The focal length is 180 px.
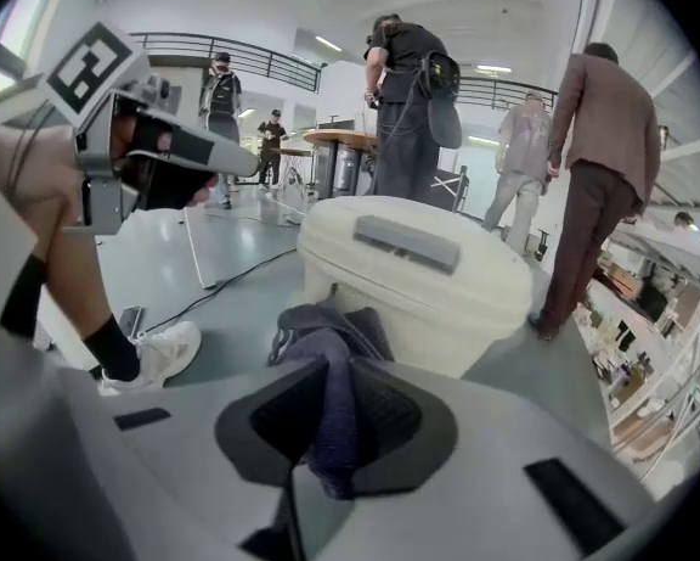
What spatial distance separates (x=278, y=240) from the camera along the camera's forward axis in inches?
42.94

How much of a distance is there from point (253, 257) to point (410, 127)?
1.112 meters

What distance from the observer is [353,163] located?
225.7 cm

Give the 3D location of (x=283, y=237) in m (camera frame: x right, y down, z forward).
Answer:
(-0.436, -0.279, 1.137)

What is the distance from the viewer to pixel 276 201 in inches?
87.41

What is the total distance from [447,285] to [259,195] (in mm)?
3203

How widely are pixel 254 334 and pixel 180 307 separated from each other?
0.977ft

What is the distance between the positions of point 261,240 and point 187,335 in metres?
0.814

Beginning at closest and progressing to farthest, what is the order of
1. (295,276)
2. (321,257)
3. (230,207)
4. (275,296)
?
(321,257) < (275,296) < (295,276) < (230,207)

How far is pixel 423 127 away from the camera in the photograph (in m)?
0.787

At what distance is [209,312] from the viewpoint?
0.499 m

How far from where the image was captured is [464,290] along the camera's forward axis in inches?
3.94

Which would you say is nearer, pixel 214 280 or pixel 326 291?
pixel 326 291

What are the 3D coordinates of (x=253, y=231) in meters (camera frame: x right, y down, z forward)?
(-0.678, -0.338, 1.157)

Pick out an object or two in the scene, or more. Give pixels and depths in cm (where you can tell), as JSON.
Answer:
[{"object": "cloth", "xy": [320, 326]}, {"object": "bin", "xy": [433, 264], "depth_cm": 10.3}]

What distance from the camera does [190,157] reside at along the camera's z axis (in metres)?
0.088

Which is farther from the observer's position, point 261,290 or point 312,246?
point 261,290

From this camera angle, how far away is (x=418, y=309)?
0.114 metres
